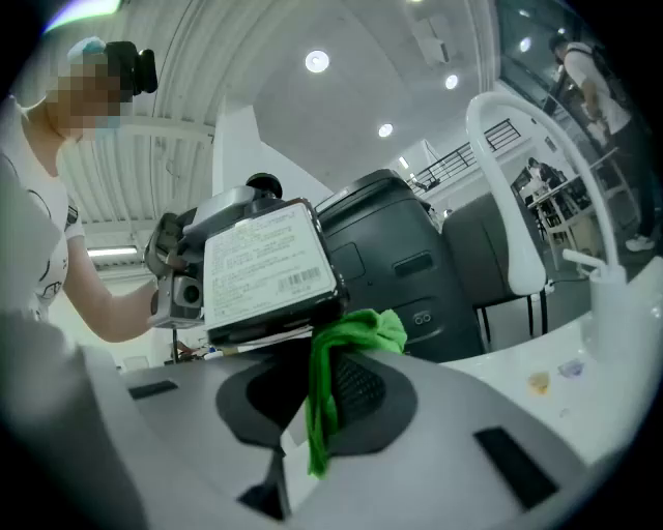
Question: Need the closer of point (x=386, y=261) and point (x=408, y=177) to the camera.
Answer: point (x=386, y=261)

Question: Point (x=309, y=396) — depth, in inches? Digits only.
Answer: 3.7

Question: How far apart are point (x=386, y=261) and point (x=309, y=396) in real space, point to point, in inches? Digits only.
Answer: 17.5

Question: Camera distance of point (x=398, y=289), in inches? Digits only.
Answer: 17.7

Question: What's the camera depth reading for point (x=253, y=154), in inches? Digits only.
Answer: 26.9

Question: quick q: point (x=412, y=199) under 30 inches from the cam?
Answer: yes

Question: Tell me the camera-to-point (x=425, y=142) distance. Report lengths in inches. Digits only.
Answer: 156.0

